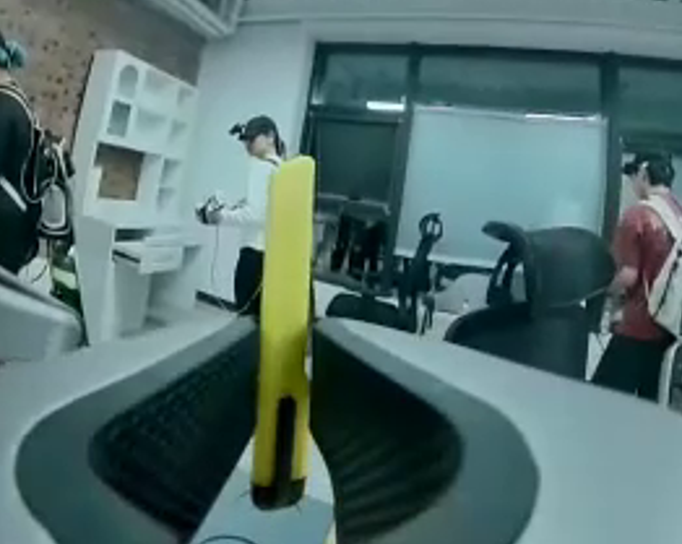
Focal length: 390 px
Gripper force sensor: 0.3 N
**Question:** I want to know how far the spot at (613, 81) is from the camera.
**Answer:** 2.62m

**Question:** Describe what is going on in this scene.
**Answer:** A gripper holds a long object upright above a pale surface in an indoor room. Behind it, people wearing gear on their heads stand near office chairs, a white shelving unit and large dark-framed windows.

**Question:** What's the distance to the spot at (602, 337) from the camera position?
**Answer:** 2.78m

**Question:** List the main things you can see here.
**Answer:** Gripper fingers, yellow utility knife, chairs, people, shelves, windows

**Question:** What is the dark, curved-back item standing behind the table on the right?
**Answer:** A black office chair

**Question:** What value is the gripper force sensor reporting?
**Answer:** The gripper force sensor reports 0.3 N.

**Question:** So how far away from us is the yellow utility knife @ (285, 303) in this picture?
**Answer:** 0.11m

